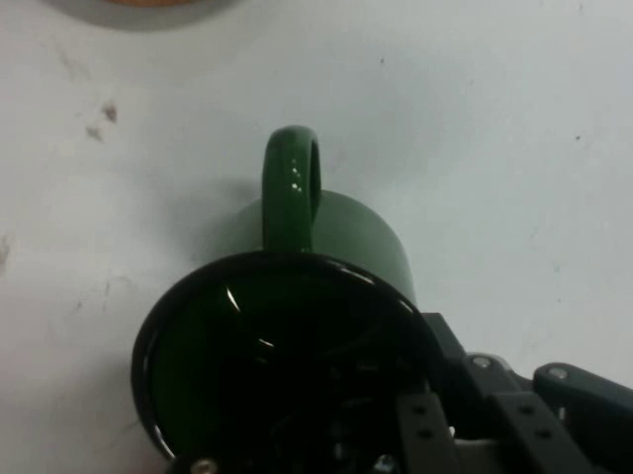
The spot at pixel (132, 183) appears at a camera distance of 278 millimetres.
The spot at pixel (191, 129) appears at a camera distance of 273 millimetres.
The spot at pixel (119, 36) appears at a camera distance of 266 millimetres.
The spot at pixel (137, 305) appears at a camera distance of 289 millimetres.
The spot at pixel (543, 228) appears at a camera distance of 278 millimetres.
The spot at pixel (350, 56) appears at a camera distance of 266 millimetres.
